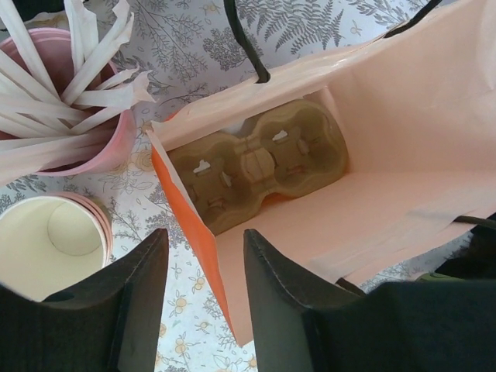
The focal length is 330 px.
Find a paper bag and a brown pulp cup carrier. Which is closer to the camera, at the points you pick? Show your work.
Paper bag: pixel (428, 92), depth ≈ 24.6 cm
Brown pulp cup carrier: pixel (287, 160), depth ≈ 41.3 cm
Depths: 24.6 < 41.3
Answer: paper bag
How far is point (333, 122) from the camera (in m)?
0.403
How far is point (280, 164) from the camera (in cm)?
41.1
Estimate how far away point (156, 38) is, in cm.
39.7
